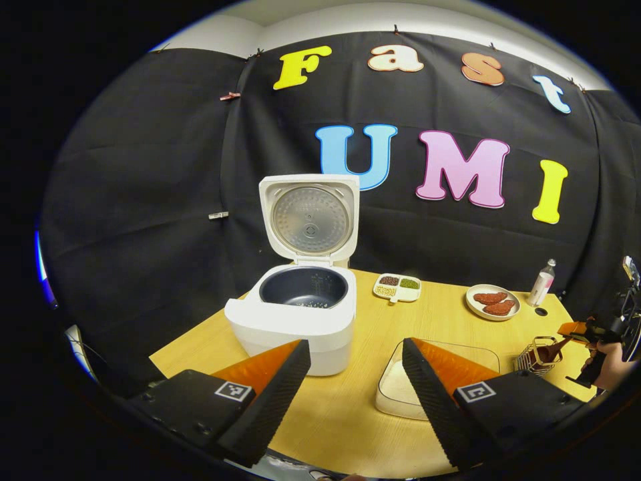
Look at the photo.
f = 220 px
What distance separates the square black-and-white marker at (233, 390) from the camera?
Roughly 2.7 inches.

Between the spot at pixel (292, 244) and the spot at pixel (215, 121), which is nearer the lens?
The spot at pixel (292, 244).

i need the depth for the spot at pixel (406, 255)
Roughly 31.5 inches.

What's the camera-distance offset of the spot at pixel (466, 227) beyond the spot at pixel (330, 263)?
Roughly 4.2 inches.

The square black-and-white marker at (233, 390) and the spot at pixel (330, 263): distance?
Roughly 19.4 inches.

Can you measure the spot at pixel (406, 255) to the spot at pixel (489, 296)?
Roughly 14.9 inches.

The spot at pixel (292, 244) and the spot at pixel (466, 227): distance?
Roughly 24.8 inches.

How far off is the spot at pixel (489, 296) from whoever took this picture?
Roughly 20.8 inches.

